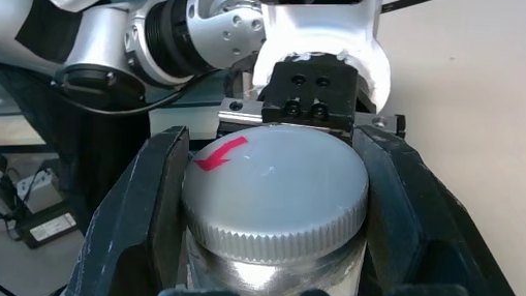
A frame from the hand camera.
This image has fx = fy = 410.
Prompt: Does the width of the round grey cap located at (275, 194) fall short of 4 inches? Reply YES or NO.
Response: YES.

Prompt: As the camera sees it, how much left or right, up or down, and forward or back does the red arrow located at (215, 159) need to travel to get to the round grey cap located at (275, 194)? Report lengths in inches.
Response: Right 0.7 inches, then down 0.3 inches, then back 0.5 inches.

